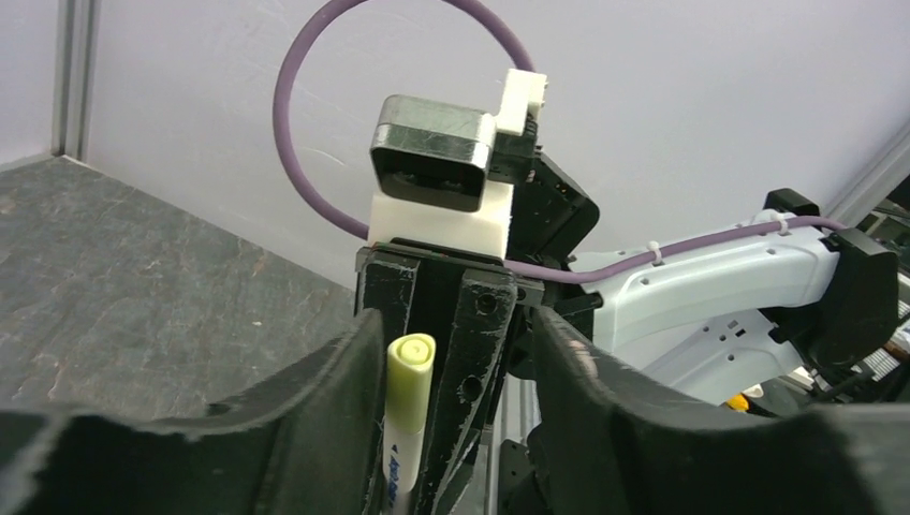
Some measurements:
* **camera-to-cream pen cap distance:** 5 inches.
